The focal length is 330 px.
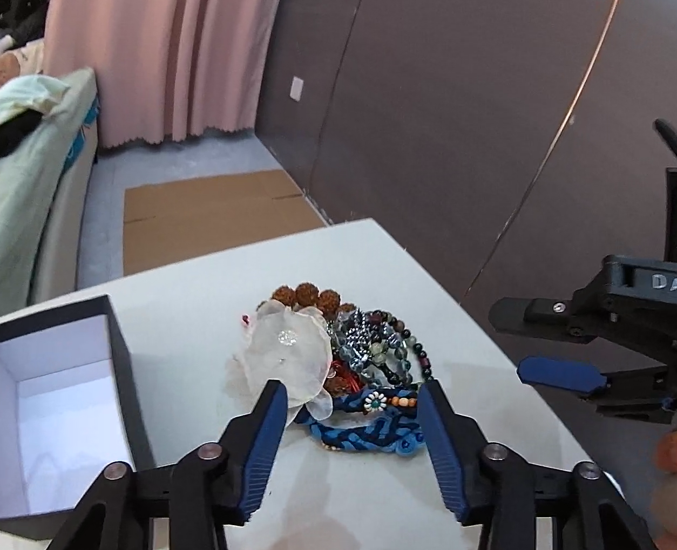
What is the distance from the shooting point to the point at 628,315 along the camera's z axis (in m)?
0.091

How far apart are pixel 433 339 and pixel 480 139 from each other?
51.2 centimetres

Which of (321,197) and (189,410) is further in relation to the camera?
(321,197)

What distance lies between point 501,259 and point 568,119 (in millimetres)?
311

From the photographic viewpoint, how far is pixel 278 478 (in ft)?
0.531

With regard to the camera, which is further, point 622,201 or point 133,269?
point 133,269

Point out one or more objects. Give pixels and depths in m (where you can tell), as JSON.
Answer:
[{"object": "white table", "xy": [348, 520], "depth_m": 0.150}, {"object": "dark brown wall", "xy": [456, 88], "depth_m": 0.608}, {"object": "soft blue braided bracelet", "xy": [364, 428]}, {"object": "open box", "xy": [51, 412]}]

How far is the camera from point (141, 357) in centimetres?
19.4

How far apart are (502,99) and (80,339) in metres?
0.709

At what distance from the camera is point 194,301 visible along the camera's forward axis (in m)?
0.240

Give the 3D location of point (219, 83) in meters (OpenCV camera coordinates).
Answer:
(-0.547, -0.886, 1.276)

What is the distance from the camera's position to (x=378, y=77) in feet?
2.616

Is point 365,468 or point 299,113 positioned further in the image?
point 299,113

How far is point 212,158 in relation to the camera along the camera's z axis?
1360mm

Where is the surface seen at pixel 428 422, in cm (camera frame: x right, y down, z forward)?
(2.9, 4.8, 9.9)

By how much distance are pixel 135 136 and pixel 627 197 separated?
171.8 cm

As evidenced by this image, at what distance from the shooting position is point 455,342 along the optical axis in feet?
0.868

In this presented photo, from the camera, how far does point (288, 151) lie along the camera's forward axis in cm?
131.9
